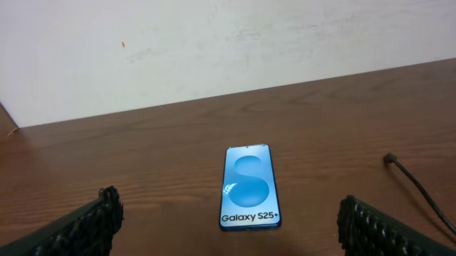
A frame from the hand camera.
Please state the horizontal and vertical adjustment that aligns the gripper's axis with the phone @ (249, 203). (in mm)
right 26 / down 144
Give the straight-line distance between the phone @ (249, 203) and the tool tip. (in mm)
211
